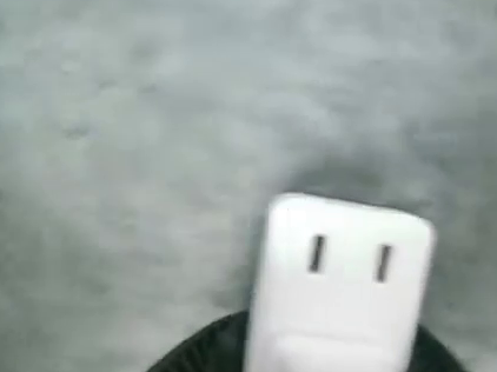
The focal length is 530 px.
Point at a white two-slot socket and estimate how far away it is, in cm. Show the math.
Location: (344, 266)
Edges: (251, 318), (411, 346)
Span in the image = sqrt((411 - 251)**2 + (346 - 318)**2) = 162 px
Real span ~ 3.2 cm
Distance = focal length * real span / span in the image = 530 * 3.2 / 162 = 10.5 cm
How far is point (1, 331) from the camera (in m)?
0.130
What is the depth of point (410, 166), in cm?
10.9
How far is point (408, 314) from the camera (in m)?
0.103
